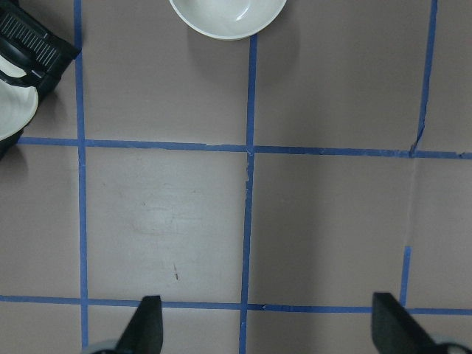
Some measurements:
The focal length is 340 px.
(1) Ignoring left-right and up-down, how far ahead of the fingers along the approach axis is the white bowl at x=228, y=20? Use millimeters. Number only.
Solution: 323
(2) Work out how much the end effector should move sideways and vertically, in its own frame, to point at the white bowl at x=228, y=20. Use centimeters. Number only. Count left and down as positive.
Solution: 2.7, -23.3
